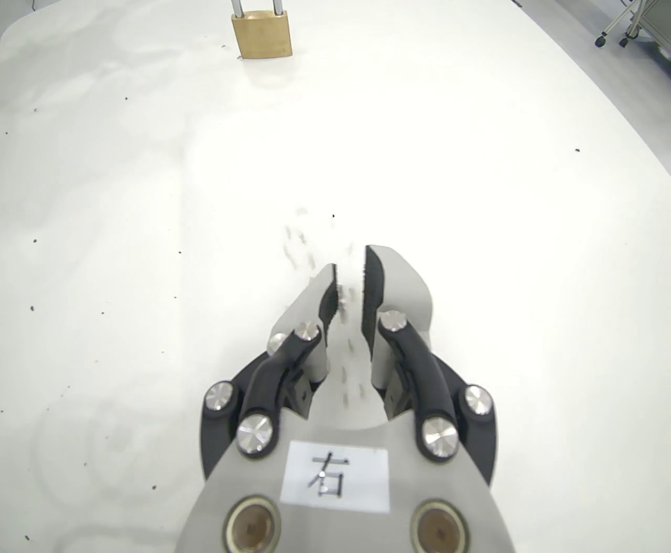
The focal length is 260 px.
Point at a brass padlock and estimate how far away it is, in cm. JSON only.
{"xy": [261, 35], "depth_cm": 20.5}
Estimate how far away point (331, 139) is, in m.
0.189
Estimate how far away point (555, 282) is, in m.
0.159
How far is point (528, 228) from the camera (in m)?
0.171
